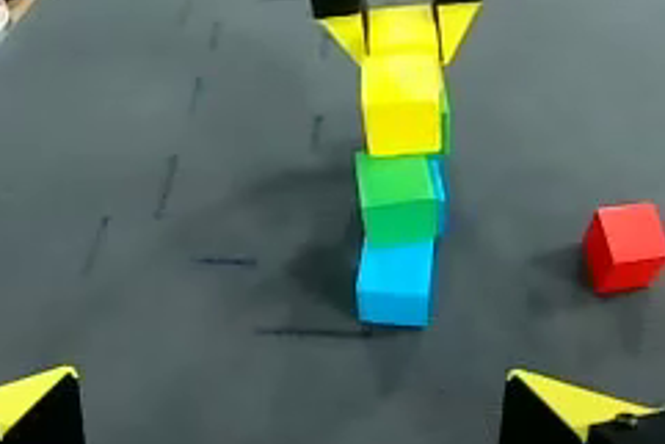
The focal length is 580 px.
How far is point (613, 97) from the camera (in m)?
0.319
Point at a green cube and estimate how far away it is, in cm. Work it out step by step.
Position in the image: (401, 188)
Opposite edges: (398, 158), (398, 244)
Apparent size = 244 − 158 = 86 px
Physical size ≈ 3.5 cm
Distance from the camera = focal length × physical size / apparent size = 580 × 3.5 / 86 = 23.6 cm
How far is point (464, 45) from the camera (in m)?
0.371
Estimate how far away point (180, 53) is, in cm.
41.3
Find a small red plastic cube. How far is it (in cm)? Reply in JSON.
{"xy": [627, 249], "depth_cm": 22.2}
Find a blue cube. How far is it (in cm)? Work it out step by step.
Position in the image: (393, 290)
Opposite edges: (357, 284), (431, 284)
Apparent size = 431 − 357 = 74 px
Physical size ≈ 3.1 cm
Distance from the camera = focal length × physical size / apparent size = 580 × 3.1 / 74 = 24.3 cm
